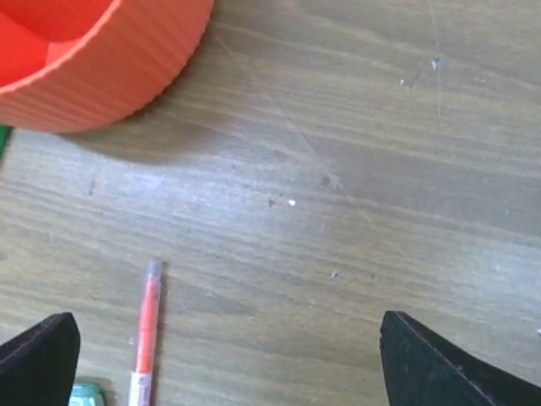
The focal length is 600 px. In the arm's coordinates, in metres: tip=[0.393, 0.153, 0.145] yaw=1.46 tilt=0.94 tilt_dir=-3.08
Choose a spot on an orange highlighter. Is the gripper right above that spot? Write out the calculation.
Orange highlighter: at (141, 390)
Where the gripper would land: (300, 304)
Offset right in the picture ≈ -0.076 m
Offset up in the picture ≈ -0.041 m
Picture right, in the arm's axes = (cos(yaw), sin(yaw)) = (cos(1.46), sin(1.46)) = (0.111, 0.994)
Picture up, in the arm's axes = (-sin(yaw), cos(yaw)) = (-0.994, 0.111)
Move = offset right × picture right + offset up × picture up = -0.076 × (0.111, 0.994) + (-0.041) × (-0.994, 0.111) = (0.032, -0.080) m
Goal = tip + move = (0.393, 0.153) + (0.032, -0.080) = (0.425, 0.073) m
Length of the move = √(0.032² + (-0.080)²) = 0.086 m
Lined up (within 0.02 m)? 0.086 ≥ 0.02, so no
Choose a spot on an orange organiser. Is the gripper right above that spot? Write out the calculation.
Orange organiser: at (43, 5)
Where the gripper would land: (300, 304)
Offset right in the picture ≈ -0.092 m
Offset up in the picture ≈ 0.122 m
Picture right, in the arm's axes = (cos(yaw), sin(yaw)) = (cos(1.46), sin(1.46)) = (0.111, 0.994)
Picture up, in the arm's axes = (-sin(yaw), cos(yaw)) = (-0.994, 0.111)
Move = offset right × picture right + offset up × picture up = -0.092 × (0.111, 0.994) + 0.122 × (-0.994, 0.111) = (-0.131, -0.078) m
Goal = tip + move = (0.393, 0.153) + (-0.131, -0.078) = (0.262, 0.075) m
Length of the move = √((-0.131)² + (-0.078)²) = 0.152 m
Lined up (within 0.02 m)? 0.152 ≥ 0.02, so no
